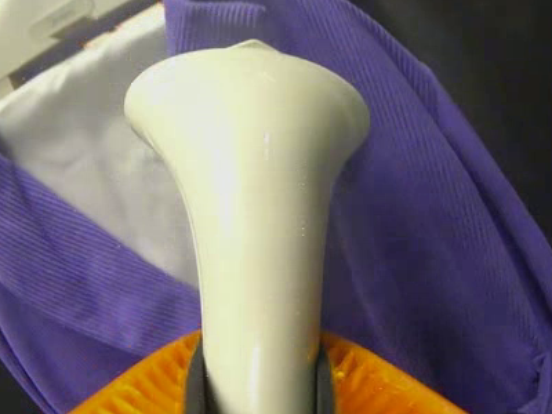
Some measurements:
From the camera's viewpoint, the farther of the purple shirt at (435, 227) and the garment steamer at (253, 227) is the purple shirt.
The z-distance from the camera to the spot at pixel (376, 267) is 224 mm.
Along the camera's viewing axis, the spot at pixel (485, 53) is 680 mm out.
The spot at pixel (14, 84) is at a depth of 239 mm.
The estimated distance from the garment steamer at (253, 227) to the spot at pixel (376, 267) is 122 mm.
